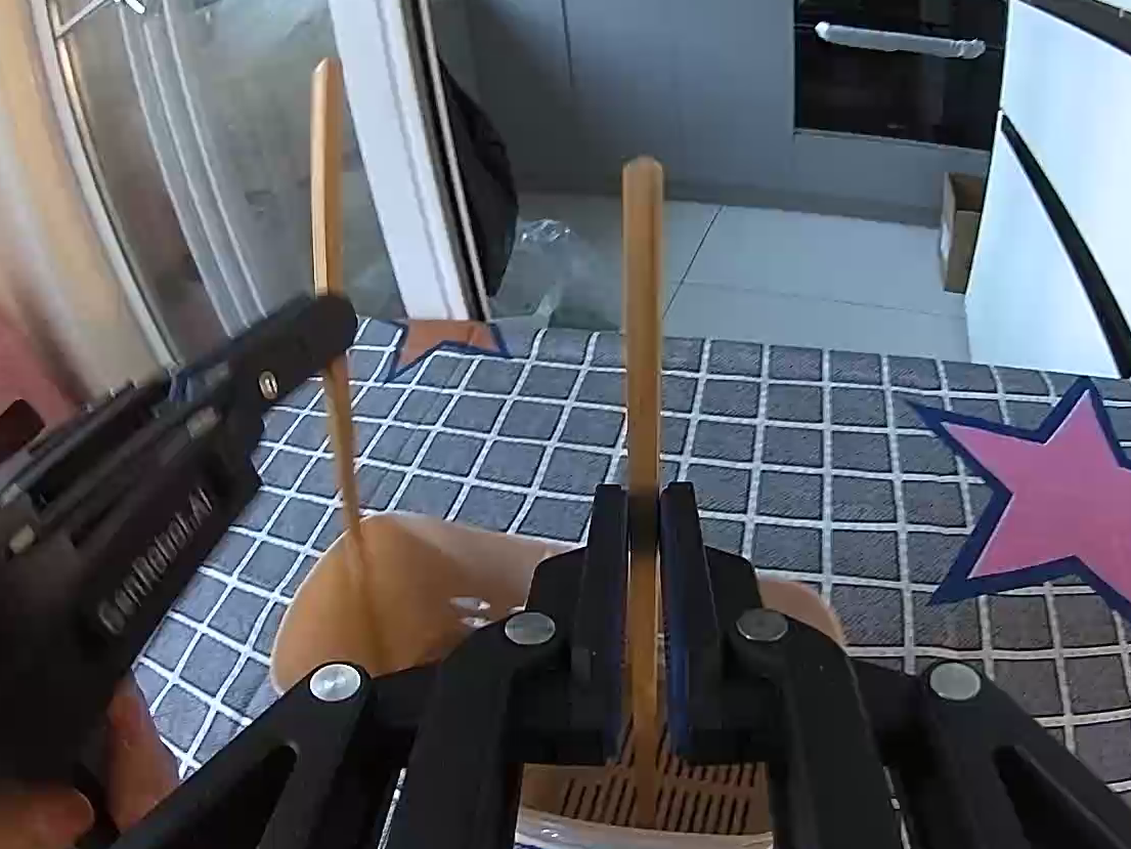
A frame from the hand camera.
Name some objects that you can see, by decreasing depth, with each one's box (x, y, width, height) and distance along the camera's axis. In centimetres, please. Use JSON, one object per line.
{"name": "cardboard box", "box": [940, 172, 46, 121], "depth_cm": 140.4}
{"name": "clear plastic bag", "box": [494, 219, 126, 112], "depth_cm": 97.5}

